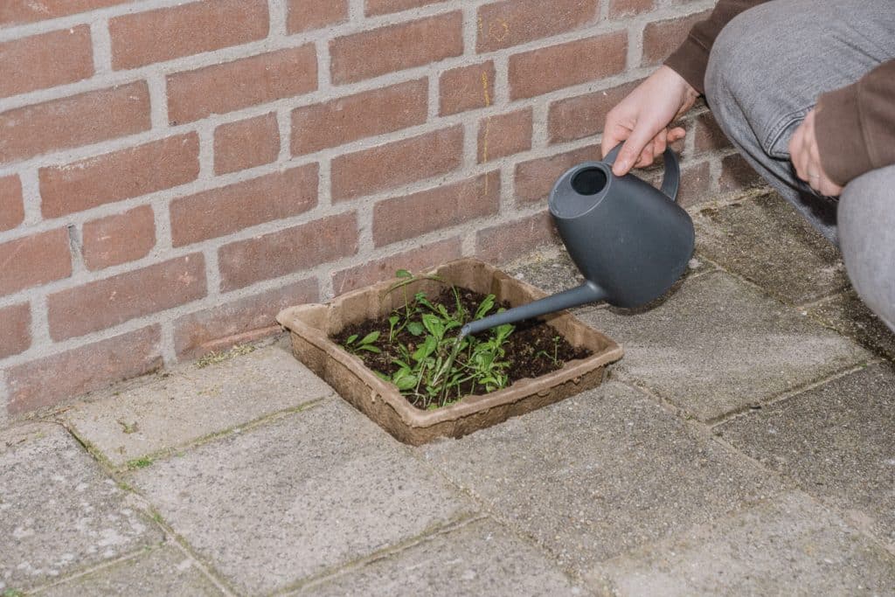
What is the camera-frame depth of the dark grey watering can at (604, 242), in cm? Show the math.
Edge pixels: (461, 335), (675, 154)
True span across the line of sight ≈ 35.0 cm
Span in pixels = sqrt((675 - 461)^2 + (335 - 154)^2) = 280 px
Focal length ≈ 2360 px
Distance = focal length * true span / span in pixels = 2360 * 35.0 / 280 = 295.0 cm
